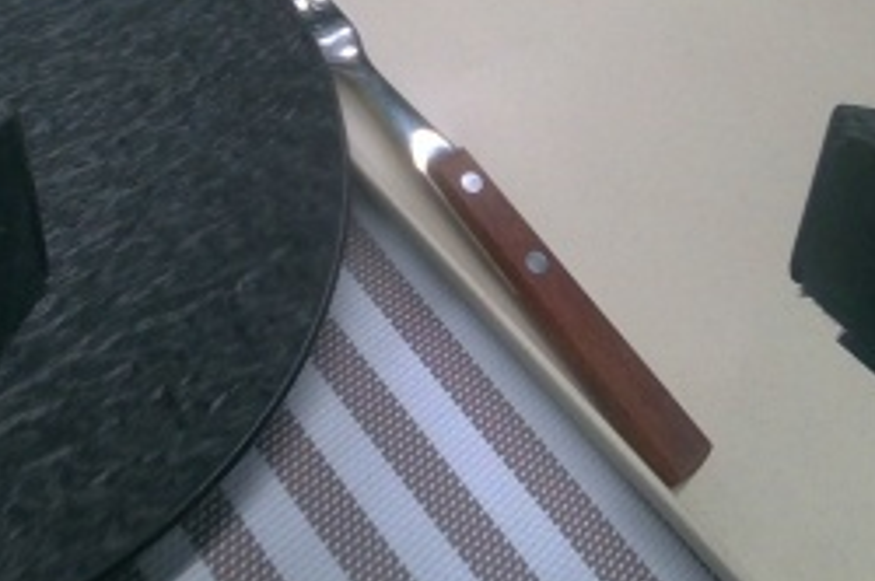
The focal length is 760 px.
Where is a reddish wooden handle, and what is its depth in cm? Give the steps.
Location: (624, 390)
Endpoints: (434, 160), (692, 473)
Size in the image = sqrt((692 - 434)^2 + (473 - 160)^2) = 406 px
Actual size ≈ 9.9 cm
Depth = focal length * actual size / size in the image = 760 * 9.9 / 406 = 18.5 cm
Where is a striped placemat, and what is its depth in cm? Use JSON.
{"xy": [418, 502], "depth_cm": 17.6}
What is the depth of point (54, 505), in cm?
14.7
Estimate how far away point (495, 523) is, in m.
0.18
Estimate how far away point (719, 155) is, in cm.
23.7
